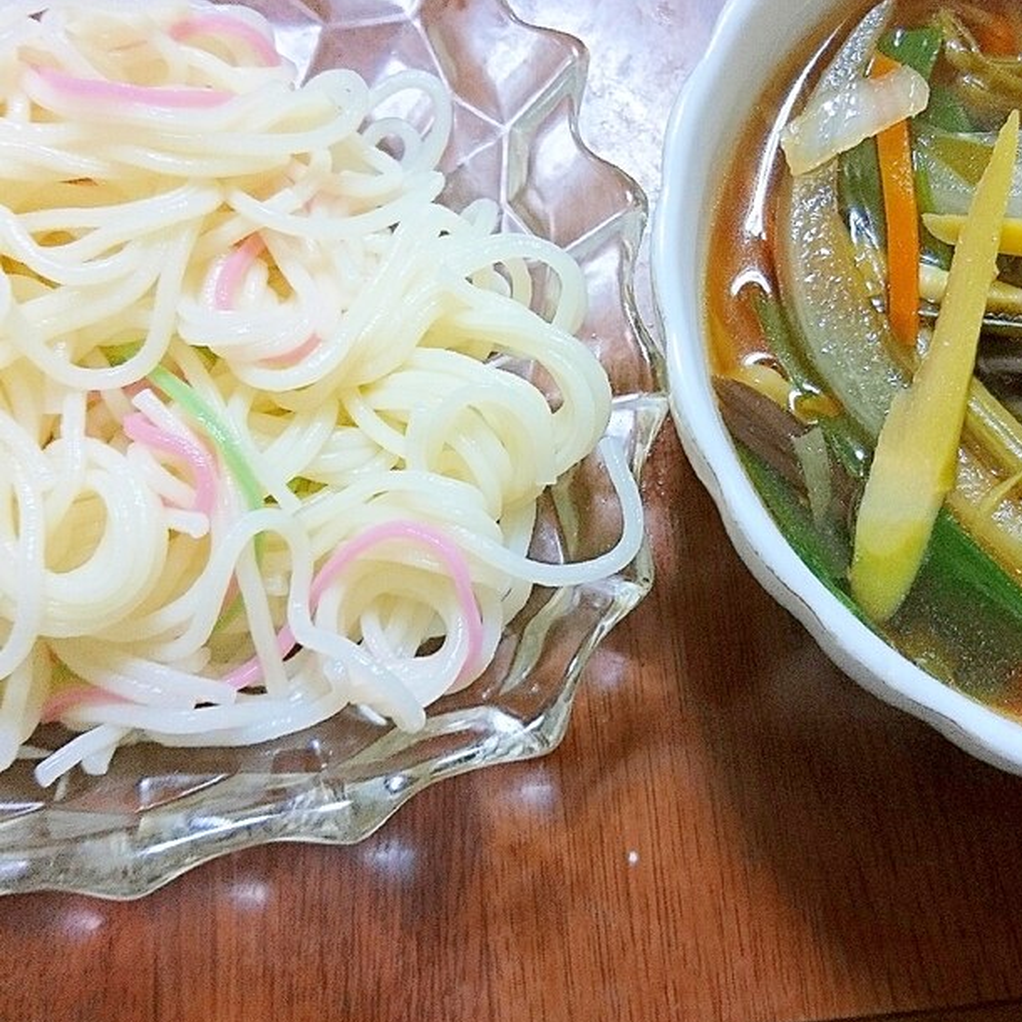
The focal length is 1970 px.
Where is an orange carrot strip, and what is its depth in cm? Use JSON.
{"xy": [898, 221], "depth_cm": 29.2}
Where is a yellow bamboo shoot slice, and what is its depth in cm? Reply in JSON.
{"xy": [930, 409], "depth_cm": 28.0}
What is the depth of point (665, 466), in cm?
32.0
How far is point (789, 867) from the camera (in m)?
0.308
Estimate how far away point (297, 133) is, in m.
0.312
